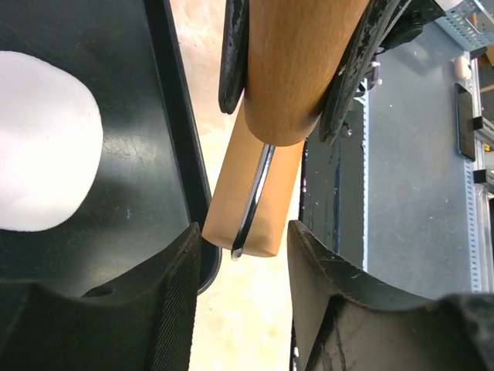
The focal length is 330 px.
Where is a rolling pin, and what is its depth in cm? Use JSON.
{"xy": [301, 30], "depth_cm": 8.2}
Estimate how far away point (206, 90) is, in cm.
34.6
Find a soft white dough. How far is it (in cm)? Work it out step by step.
Pixel: (8, 121)
Endpoints: (8, 52), (8, 229)
Apparent size = 229 - 52 = 177 px
Physical size ≈ 12.4 cm
Depth = focal length * physical size / apparent size = 330 * 12.4 / 177 = 23.1 cm
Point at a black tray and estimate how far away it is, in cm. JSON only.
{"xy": [107, 40], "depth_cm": 29.0}
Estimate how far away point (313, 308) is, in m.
0.08
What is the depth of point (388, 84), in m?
0.57
